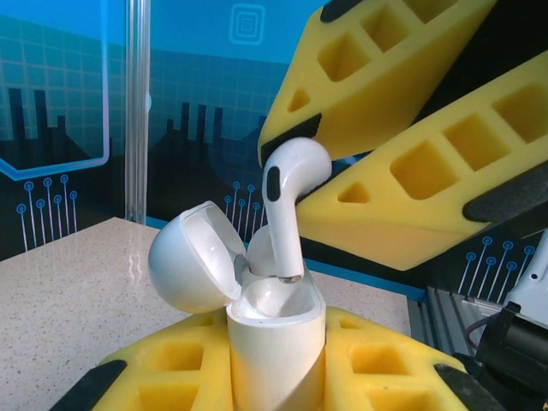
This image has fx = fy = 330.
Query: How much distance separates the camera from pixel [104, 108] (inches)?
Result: 28.6 in
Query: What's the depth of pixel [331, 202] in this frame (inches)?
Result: 2.8 in
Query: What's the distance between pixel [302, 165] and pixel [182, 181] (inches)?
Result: 31.2 in
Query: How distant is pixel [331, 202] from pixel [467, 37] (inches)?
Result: 2.1 in
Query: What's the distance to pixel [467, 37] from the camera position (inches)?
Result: 3.2 in
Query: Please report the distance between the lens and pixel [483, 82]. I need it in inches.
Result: 4.3 in
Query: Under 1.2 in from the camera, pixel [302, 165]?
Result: no
